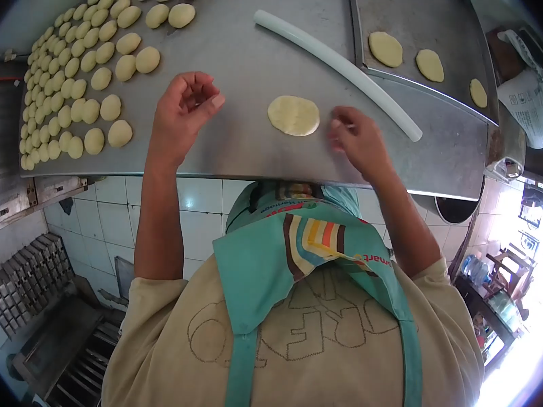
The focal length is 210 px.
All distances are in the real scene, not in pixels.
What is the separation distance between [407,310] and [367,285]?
0.209 ft

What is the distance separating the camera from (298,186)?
1.543ft

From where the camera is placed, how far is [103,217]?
1479 mm

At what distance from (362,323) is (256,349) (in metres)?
0.11

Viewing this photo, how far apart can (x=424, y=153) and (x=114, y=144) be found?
0.71m

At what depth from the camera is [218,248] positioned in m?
0.23

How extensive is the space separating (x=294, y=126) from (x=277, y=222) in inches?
7.52

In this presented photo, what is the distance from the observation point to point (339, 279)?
227 mm

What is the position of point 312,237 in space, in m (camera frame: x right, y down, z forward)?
(0.056, 0.047, 0.282)

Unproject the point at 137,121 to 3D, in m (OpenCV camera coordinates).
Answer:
(-0.306, -0.185, 0.378)

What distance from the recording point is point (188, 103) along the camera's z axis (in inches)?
10.51

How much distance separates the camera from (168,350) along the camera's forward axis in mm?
147

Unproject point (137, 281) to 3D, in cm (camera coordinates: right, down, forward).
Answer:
(-20.8, 12.3, 26.0)

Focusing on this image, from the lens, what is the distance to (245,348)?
0.490ft

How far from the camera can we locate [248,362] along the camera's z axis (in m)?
0.14

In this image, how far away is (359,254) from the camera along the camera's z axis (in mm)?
250
